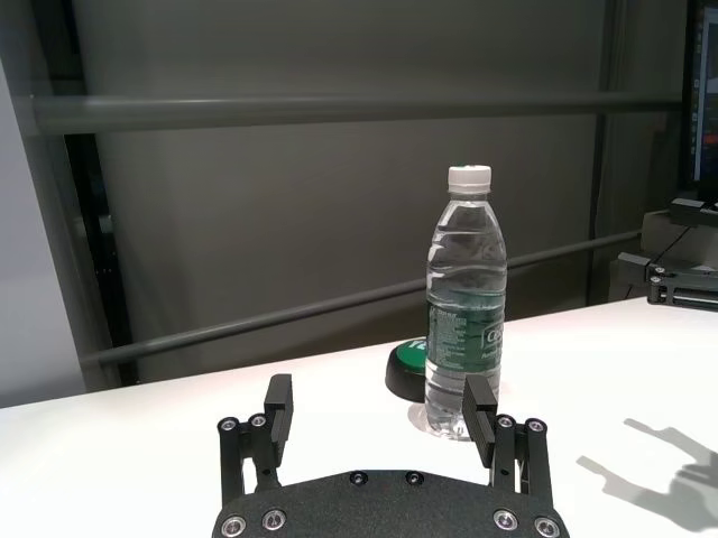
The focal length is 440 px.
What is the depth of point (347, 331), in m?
1.048
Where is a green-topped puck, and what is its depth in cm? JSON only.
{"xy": [405, 369], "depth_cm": 42.8}
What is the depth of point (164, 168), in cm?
79.4
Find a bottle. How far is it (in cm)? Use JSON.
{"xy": [467, 254], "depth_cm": 32.6}
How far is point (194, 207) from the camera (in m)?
0.831
